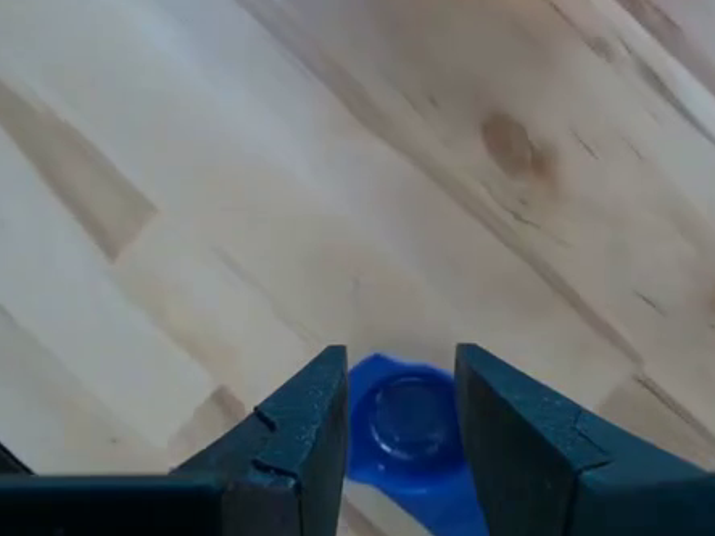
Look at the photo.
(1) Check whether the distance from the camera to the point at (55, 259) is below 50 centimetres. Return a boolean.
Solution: true
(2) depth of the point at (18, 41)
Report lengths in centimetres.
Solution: 22
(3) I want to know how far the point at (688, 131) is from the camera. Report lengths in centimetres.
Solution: 20
